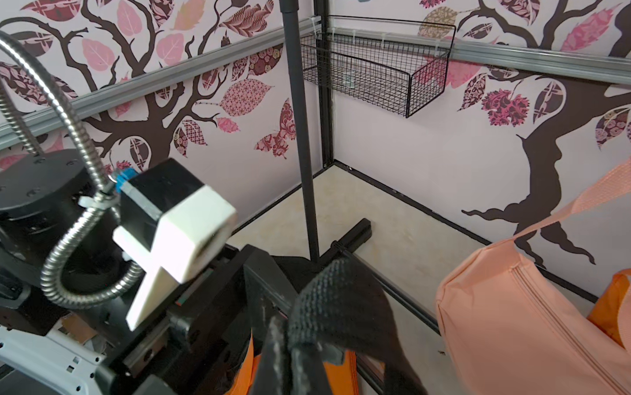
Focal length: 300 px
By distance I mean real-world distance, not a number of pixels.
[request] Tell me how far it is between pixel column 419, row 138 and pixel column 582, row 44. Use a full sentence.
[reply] The segment joining pixel column 419, row 138 and pixel column 582, row 44 has a length of 35.6 centimeters.
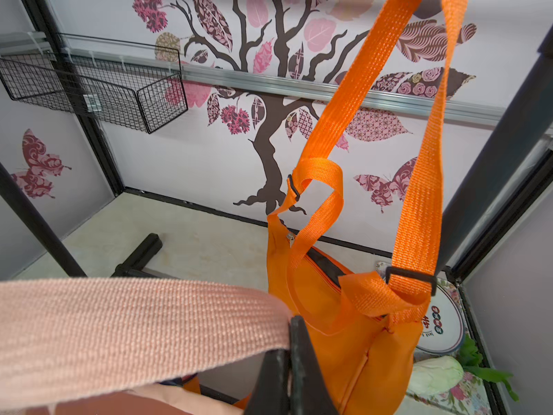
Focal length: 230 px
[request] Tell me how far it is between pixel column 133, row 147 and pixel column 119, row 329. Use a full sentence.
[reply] The segment joining pixel column 133, row 147 and pixel column 119, row 329 has a length of 84.9 centimeters.
